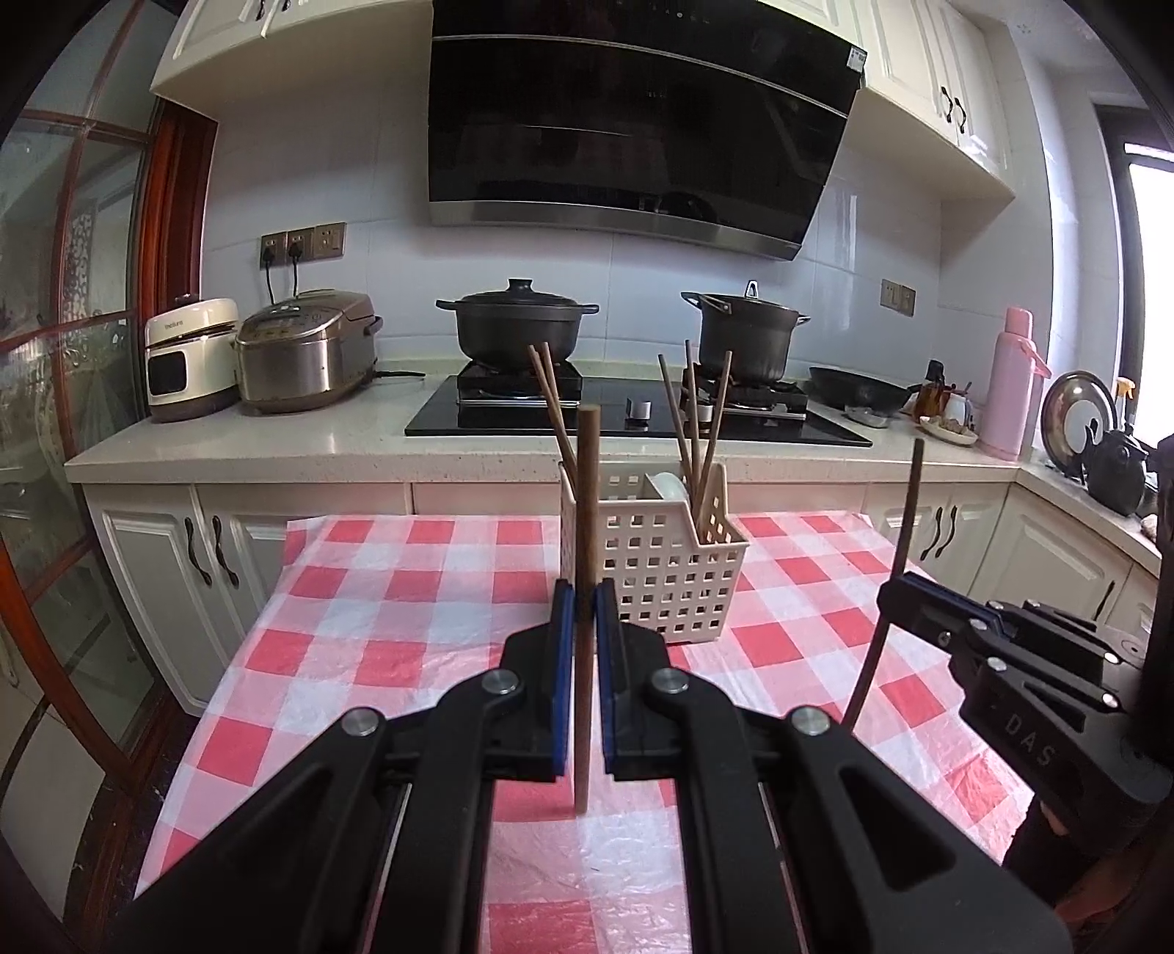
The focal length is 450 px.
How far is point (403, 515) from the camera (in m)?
0.581
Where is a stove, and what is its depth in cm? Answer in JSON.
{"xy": [475, 402], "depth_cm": 73.3}
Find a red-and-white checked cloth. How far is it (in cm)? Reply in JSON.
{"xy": [385, 610], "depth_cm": 39.7}
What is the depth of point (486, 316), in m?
0.703
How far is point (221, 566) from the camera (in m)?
0.561
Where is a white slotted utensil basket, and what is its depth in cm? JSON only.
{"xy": [674, 581], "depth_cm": 35.0}
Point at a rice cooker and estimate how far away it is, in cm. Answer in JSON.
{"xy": [205, 352], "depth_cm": 64.2}
